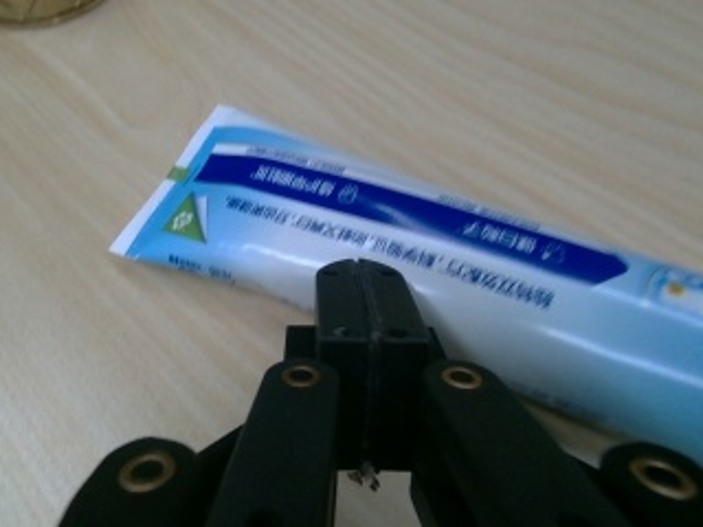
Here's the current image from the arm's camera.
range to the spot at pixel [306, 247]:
116 millimetres.
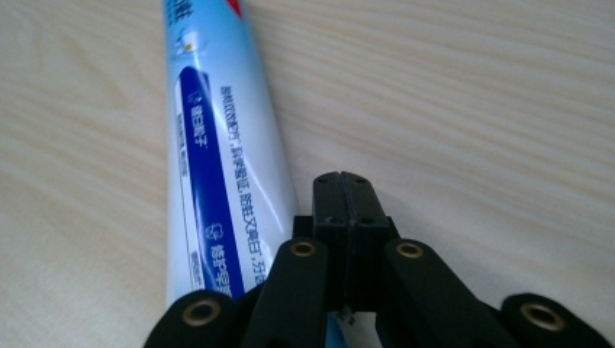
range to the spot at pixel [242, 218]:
100 millimetres.
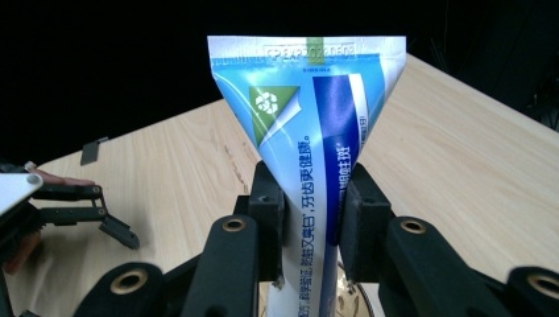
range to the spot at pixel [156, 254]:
278 millimetres.
